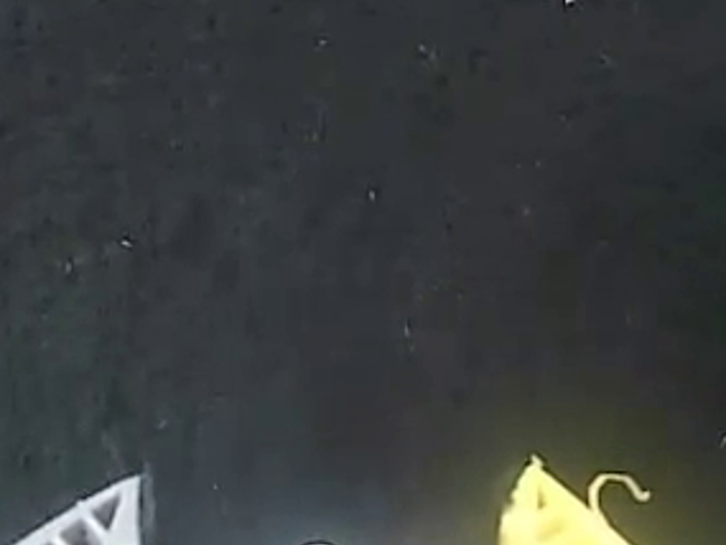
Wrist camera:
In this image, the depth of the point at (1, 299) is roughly 7 in.
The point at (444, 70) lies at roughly 8 in from the camera.
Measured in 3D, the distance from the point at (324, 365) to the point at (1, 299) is 2 in.
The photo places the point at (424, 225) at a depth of 8 in.
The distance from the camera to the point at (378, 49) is 8 in.
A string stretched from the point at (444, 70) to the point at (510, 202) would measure 1 in.
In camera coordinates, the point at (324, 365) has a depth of 7 in.
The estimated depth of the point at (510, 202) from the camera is 8 in.
